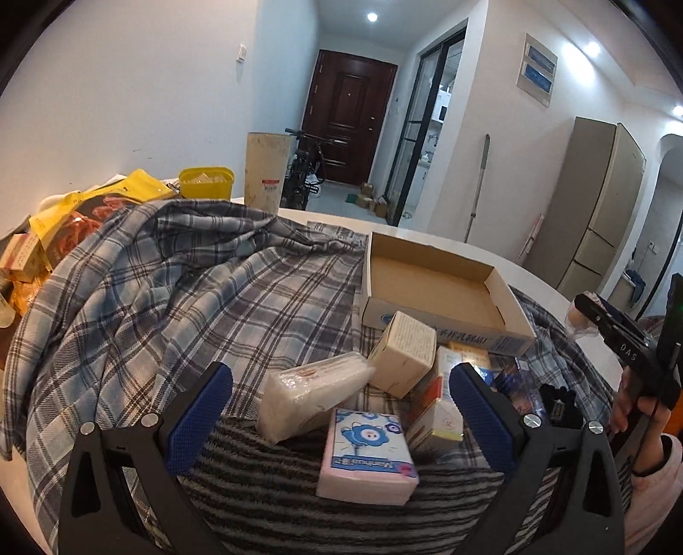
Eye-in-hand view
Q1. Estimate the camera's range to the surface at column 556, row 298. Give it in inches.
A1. 20.6 inches

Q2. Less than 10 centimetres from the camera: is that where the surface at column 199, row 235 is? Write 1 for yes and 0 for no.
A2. 0

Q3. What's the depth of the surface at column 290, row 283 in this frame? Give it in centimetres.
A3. 31.9 centimetres

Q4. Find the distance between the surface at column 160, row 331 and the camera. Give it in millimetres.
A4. 194 millimetres

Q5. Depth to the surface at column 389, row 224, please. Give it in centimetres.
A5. 277.9 centimetres

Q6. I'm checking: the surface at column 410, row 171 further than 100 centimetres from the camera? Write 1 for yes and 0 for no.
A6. 1

